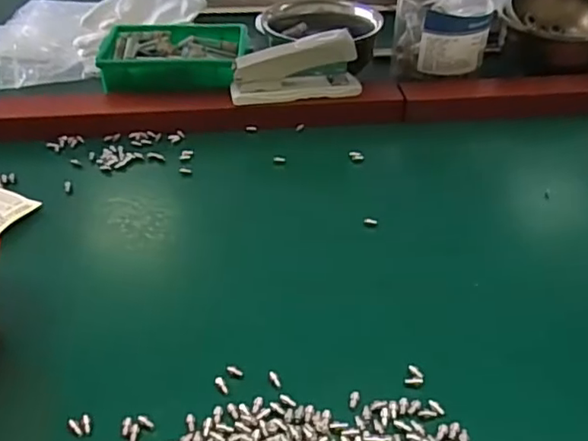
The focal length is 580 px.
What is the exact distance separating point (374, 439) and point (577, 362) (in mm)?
256

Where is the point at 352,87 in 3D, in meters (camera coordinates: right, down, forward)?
(0.058, -0.131, 0.572)

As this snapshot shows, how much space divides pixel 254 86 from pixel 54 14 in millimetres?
367

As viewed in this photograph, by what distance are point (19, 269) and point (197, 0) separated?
43.9 centimetres

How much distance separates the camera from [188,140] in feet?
1.798

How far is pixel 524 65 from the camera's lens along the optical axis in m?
0.650

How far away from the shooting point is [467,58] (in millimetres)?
599

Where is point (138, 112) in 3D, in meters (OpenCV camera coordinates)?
(-0.155, -0.108, 0.579)

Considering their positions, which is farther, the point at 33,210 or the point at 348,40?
the point at 348,40

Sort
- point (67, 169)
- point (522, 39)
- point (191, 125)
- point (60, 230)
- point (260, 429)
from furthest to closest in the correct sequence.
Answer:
point (522, 39)
point (191, 125)
point (67, 169)
point (60, 230)
point (260, 429)

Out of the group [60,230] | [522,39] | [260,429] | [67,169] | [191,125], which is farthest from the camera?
[522,39]

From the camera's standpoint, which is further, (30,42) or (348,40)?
(30,42)

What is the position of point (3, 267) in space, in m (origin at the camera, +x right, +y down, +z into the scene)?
(-0.207, 0.033, 0.415)

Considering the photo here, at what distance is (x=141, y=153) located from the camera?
52.8 centimetres

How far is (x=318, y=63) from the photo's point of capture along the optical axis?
0.548 m

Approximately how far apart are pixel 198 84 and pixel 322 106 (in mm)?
125

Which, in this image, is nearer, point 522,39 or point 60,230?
point 60,230

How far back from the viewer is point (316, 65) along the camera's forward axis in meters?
0.548

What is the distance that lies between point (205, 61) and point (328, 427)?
15.16 inches

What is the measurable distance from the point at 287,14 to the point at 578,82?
33.9 centimetres

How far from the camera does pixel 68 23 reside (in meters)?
0.732

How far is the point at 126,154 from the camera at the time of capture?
0.526 meters

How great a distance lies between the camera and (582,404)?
1.528 feet
